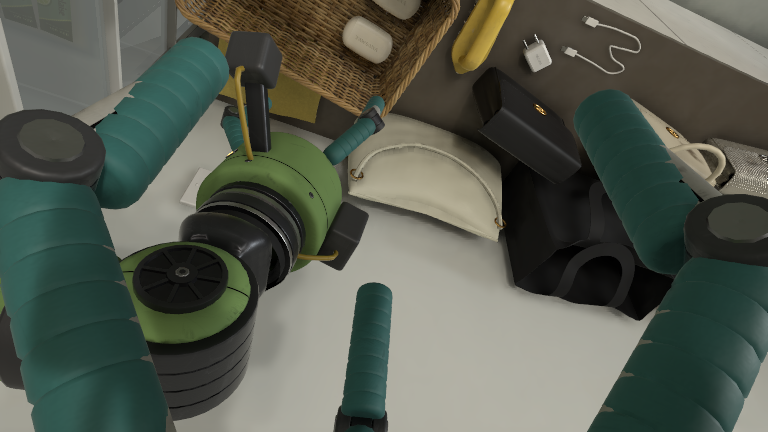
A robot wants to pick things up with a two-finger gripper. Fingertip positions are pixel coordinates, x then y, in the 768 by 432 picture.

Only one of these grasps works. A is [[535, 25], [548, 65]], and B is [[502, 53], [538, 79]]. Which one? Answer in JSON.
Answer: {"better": "A", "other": "slips"}

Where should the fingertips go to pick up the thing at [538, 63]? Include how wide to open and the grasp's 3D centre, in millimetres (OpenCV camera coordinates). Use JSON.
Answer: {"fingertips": [[515, 36], [554, 61]], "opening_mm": 88, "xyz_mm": [265, -292, 758]}

